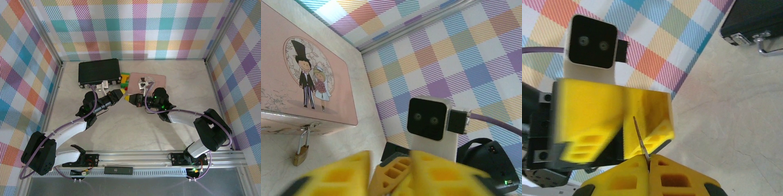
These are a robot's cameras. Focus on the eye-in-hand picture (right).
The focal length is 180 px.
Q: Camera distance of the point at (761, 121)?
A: 295 millimetres
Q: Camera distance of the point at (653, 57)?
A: 657 millimetres
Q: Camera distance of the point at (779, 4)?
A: 294 millimetres
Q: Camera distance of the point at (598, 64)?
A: 161 millimetres
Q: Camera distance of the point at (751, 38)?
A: 373 millimetres
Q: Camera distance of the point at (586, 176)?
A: 694 millimetres
